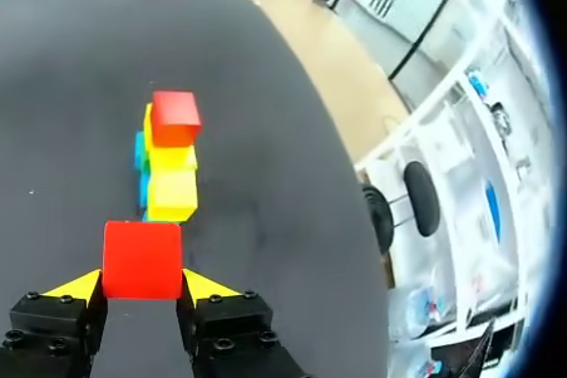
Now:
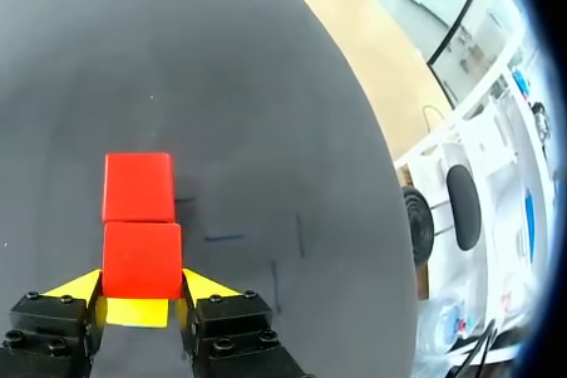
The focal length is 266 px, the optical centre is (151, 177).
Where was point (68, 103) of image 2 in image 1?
[80, 85]
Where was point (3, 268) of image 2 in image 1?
[24, 213]
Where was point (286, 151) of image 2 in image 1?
[253, 127]
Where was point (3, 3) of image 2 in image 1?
[7, 1]
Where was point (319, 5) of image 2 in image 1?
[283, 24]
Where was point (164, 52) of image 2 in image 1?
[156, 52]
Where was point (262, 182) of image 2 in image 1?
[236, 147]
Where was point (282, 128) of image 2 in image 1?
[249, 111]
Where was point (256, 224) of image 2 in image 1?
[234, 175]
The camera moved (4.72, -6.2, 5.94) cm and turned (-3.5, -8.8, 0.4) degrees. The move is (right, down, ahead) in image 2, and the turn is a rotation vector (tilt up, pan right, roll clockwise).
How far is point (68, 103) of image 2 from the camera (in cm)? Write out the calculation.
Same point in image 1: (80, 85)
Lens distortion: too large to triangulate
Depth ~ 27.6 cm
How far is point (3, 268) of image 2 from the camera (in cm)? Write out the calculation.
Same point in image 1: (24, 213)
Lens distortion: too large to triangulate
Depth ~ 20.7 cm
